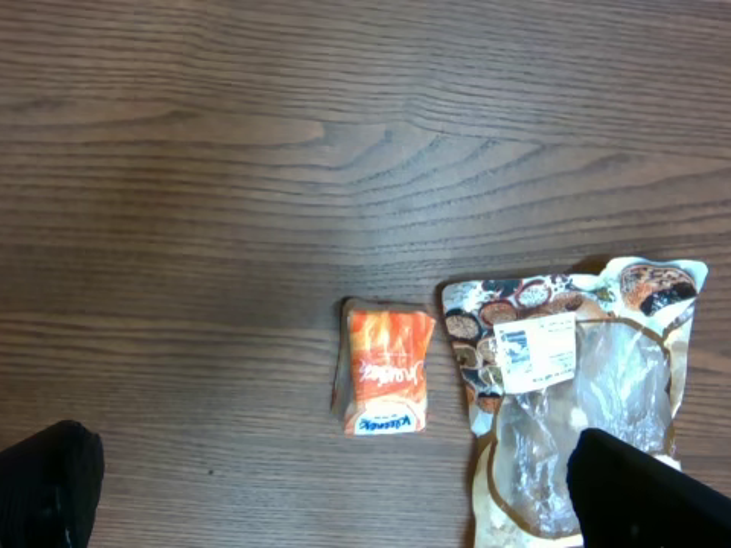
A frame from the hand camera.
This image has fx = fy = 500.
Prompt: Please estimate how far the point at (693, 273) lies from the point at (378, 224). Give it in inches. Round it. Return JSON.
Response: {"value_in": 8}

Prompt: how far apart the point at (221, 391) and the point at (550, 356)
Give it in inches. Round it. Return JSON.
Response: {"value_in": 8}

Prompt: Does the gap between the lens and the point at (503, 157) exceed 30 in? Return JSON.
Response: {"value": false}

Prompt: Work out how far the point at (378, 224) is from the camera's viewpoint. Give it in inches. Round it. Return JSON.
Response: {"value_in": 12}

Prompt: How far off is the point at (424, 405) from whoever took this picture (inches)? Round it. Return JSON.
Response: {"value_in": 11}

Prompt: Determine whether the point at (693, 273) is located at a distance greater than 20 in from the camera. Return JSON.
Response: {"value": false}

Prompt: Where along the depth axis is the point at (221, 391), counting from the camera (inches)? Round it. Return JSON.
Response: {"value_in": 12}

Prompt: Work out how far the point at (550, 356) is from the camera's viewpoint. Give it in inches. Round it. Return JSON.
Response: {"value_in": 12}

